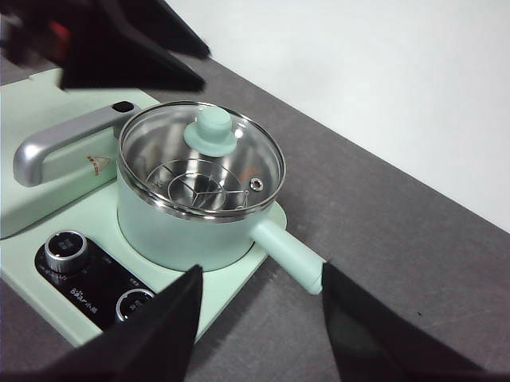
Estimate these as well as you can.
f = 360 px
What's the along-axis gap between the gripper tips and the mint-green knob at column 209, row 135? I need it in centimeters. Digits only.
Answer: 20.6
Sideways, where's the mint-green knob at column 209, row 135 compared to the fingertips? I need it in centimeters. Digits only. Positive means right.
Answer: -4.6
